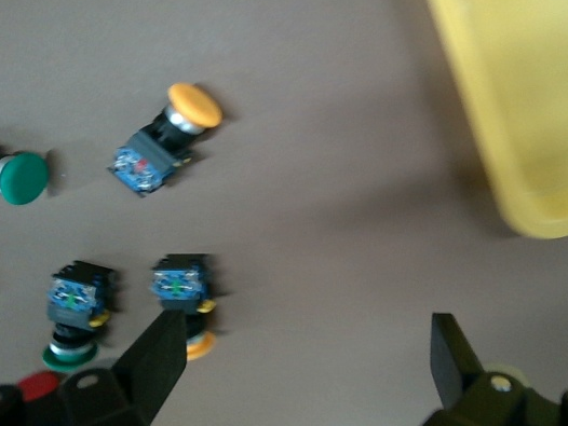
Query: If this photo were flipped horizontally, would the red button at column 38, row 385 appear on the right or left side of the gripper?
A: left B: right
Result: B
Query: Imagine looking back at the camera from the far side of the scene. Would the red button at column 38, row 385 be on your right or left compared to the yellow button at column 199, row 108?
A: left B: right
Result: B
